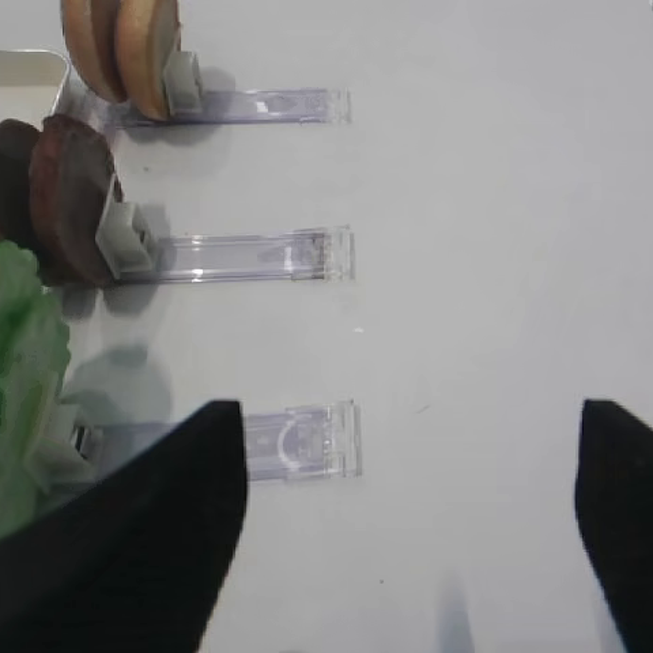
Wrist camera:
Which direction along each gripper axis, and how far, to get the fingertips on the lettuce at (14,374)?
13.9 cm to the left, 4.1 cm down, 10.6 cm forward
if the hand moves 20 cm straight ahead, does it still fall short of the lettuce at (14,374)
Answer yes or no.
no
